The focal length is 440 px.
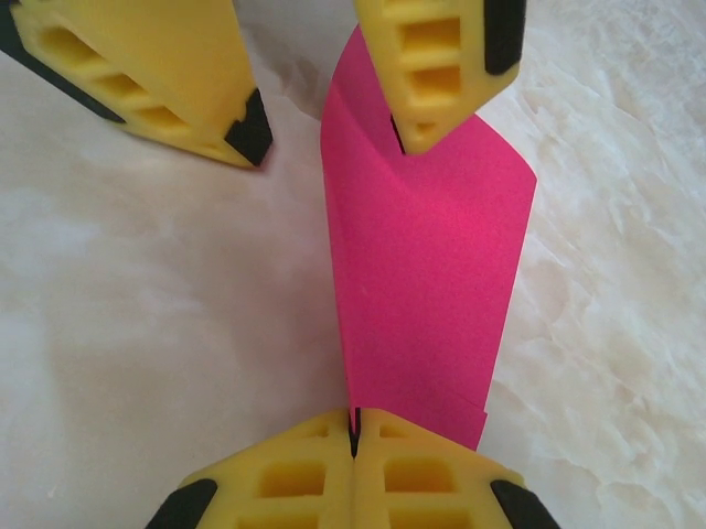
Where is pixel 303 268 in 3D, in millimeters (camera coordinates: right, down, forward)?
(-14, 0, 128)

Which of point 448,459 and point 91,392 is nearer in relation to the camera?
point 448,459

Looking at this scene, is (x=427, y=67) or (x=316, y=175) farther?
(x=316, y=175)

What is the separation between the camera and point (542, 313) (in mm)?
161

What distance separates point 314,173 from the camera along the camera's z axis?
14.2cm

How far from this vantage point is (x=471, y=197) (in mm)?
164

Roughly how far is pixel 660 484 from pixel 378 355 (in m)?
0.119

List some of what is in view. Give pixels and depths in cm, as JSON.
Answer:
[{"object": "pale table", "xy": [166, 308], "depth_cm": 10.8}]

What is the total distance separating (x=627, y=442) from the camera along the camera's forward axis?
0.510ft

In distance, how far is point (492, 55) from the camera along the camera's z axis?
0.073 meters

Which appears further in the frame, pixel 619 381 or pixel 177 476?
pixel 619 381

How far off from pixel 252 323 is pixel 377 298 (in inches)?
1.53

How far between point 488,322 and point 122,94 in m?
0.125

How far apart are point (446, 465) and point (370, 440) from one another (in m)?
0.014

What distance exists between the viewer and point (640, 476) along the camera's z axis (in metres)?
0.152

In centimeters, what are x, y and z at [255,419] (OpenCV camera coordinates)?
(-2.4, 3.7, 10.7)

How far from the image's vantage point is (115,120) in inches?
4.25

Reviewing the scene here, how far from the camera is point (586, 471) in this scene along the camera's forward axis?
14.3cm
